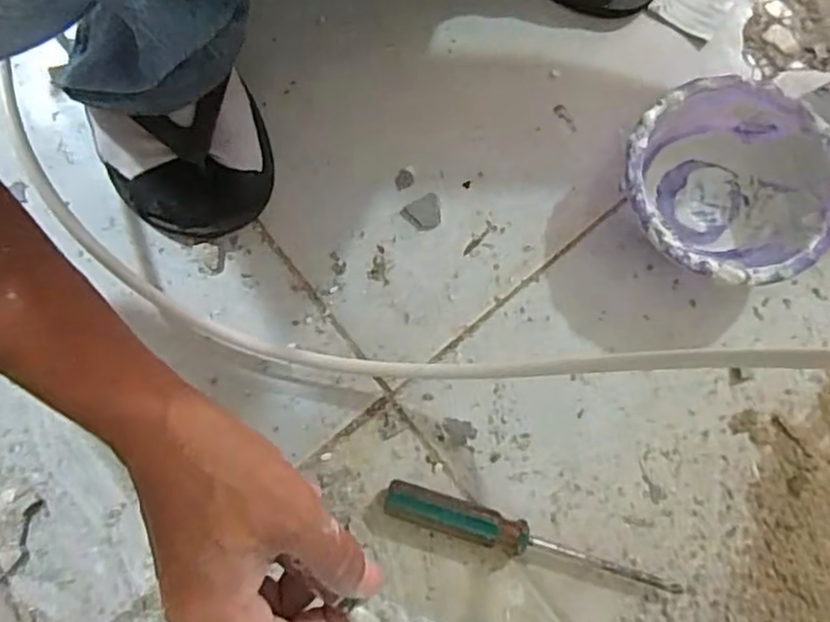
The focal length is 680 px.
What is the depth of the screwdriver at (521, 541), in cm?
40.4
